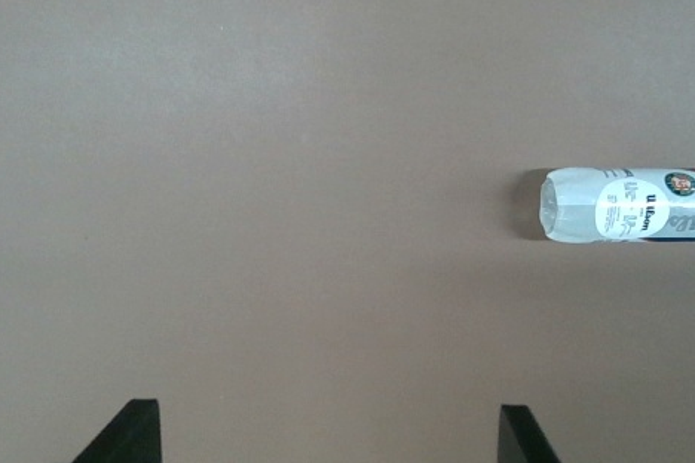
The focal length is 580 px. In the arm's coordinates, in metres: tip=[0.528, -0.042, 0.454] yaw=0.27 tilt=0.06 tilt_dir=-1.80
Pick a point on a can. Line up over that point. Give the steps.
Can: pixel (588, 205)
Spot straight below the gripper: (369, 218)
Gap right in the picture ≈ 0.207 m
Gap up in the picture ≈ 0.018 m
Picture right, in the arm's axes = (cos(yaw), sin(yaw)) = (cos(0.27), sin(0.27)) = (0.964, 0.267)
Picture up, in the arm's axes = (-sin(yaw), cos(yaw)) = (-0.267, 0.964)
Move = gap right * picture right + gap up * picture up = 0.207 * (0.964, 0.267) + 0.018 * (-0.267, 0.964) = (0.195, 0.073) m
New position = tip + move = (0.528, -0.042) + (0.195, 0.073) = (0.723, 0.031) m
Length of the move = sqrt(0.195^2 + 0.073^2) = 0.208 m
Lined up to begin with (within 0.02 m)? 0.208 >= 0.02, so no
